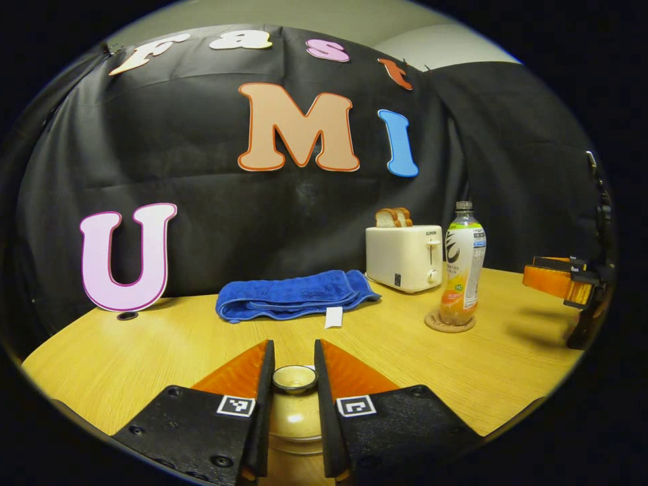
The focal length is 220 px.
**Question:** Tell me the distance from the camera to the spot at pixel <276, 242>. Use millimetres. Roughly is fine.
**Answer:** Approx. 536 millimeters.

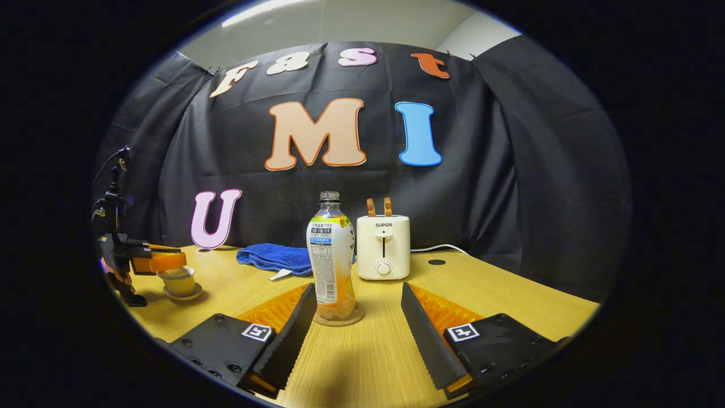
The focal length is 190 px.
**Question:** Tell me the distance from the camera to the spot at pixel <513, 199>. Use millimetres. Roughly is fine.
**Answer:** Approx. 512 millimeters.

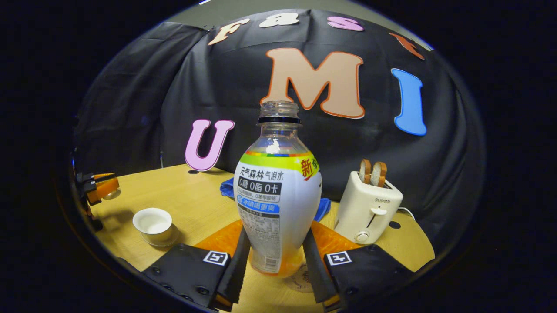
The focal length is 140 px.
**Question:** Tell me the distance from the camera to the spot at pixel <356, 163>. Use millimetres. Roughly is fine.
**Answer:** Approx. 446 millimeters.

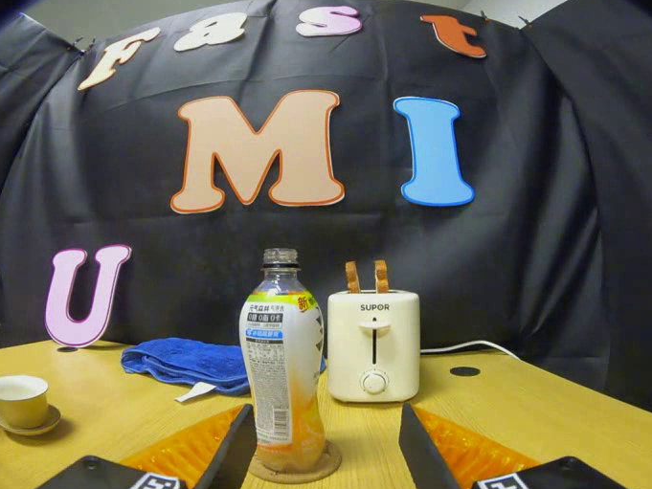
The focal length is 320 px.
**Question:** Tell me the distance from the camera to the spot at pixel <348, 278>. Use millimetres. Roughly is fine.
**Answer:** Approx. 469 millimeters.

